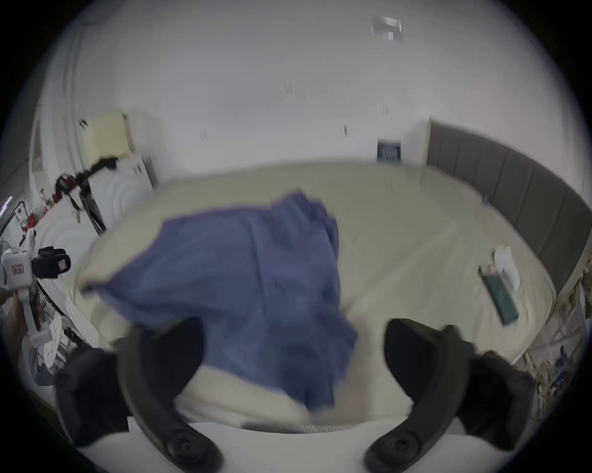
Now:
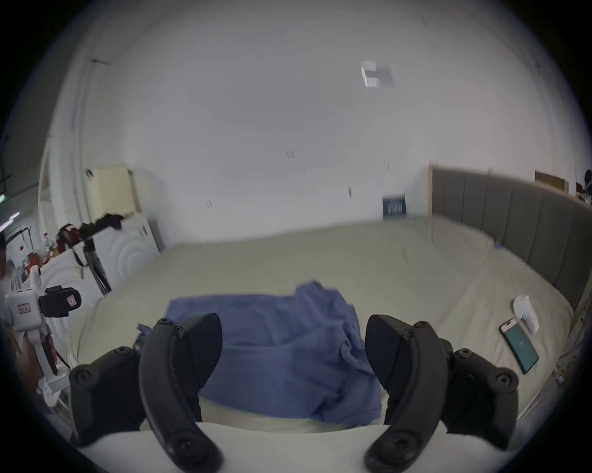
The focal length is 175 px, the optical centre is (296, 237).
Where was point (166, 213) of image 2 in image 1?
[160, 150]
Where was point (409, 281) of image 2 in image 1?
[391, 208]
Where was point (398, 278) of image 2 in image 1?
[381, 203]
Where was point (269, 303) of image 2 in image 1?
[255, 212]
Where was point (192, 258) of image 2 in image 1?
[185, 188]
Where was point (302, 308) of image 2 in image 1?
[286, 212]
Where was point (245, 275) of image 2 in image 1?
[236, 195]
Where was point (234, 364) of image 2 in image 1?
[218, 262]
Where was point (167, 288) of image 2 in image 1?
[161, 213]
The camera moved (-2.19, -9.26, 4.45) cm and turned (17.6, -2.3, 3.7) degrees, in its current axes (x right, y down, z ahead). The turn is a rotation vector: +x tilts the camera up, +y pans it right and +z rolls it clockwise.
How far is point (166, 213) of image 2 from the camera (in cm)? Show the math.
Match in image 1: (160, 150)
Lens distortion: too large to triangulate
Depth ~ 119.5 cm
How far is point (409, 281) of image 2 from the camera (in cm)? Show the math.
Match in image 1: (391, 208)
Lens distortion: too large to triangulate
Depth ~ 44.7 cm
